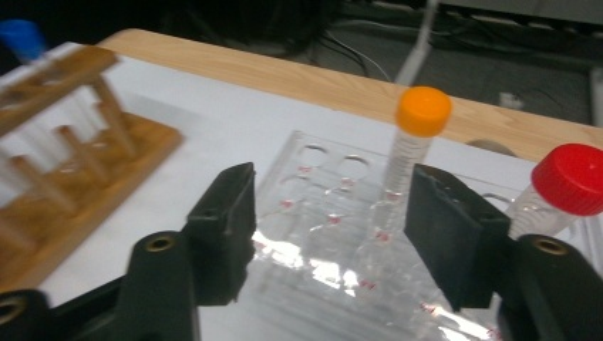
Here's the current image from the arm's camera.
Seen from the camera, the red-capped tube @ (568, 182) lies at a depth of 9.0 cm.
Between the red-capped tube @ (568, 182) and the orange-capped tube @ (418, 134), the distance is 5.0 cm.
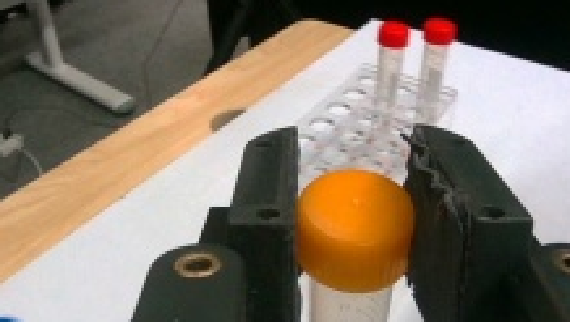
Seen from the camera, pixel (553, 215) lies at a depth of 41.1 cm.
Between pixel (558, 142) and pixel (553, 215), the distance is 10.0 cm.
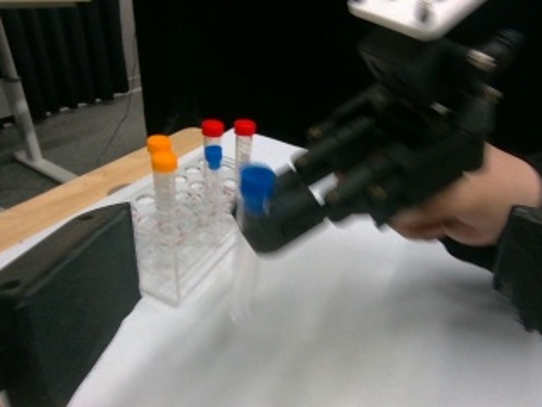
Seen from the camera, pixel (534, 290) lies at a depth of 7.4 cm.
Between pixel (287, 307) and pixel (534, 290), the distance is 27.9 cm.
